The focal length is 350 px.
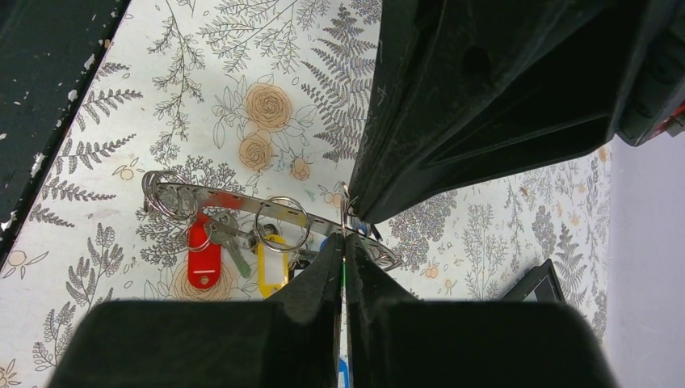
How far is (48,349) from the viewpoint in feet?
0.659

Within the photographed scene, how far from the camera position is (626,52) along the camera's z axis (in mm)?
62

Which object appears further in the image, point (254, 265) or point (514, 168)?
point (254, 265)

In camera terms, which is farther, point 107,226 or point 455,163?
point 107,226

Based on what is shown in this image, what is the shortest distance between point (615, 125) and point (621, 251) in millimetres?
630

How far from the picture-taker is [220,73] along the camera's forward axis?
0.884ft

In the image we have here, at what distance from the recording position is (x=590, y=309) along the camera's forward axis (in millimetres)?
517

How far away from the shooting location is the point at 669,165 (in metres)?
0.563

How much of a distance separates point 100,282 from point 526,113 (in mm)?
249

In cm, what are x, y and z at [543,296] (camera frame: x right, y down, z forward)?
(24.1, 12.0, 42.3)

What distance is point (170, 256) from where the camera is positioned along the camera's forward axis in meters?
0.238

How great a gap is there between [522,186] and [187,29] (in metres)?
0.420

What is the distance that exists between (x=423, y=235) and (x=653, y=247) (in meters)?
0.446

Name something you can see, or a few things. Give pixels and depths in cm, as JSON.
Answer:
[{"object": "red-tagged metal key", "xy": [203, 257], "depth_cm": 24.7}]

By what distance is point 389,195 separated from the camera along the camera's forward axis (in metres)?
0.112

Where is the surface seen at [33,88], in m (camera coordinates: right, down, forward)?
(-0.189, -0.066, 0.209)

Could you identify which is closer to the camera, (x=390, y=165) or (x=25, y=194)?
(x=390, y=165)

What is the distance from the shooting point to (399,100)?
88 mm
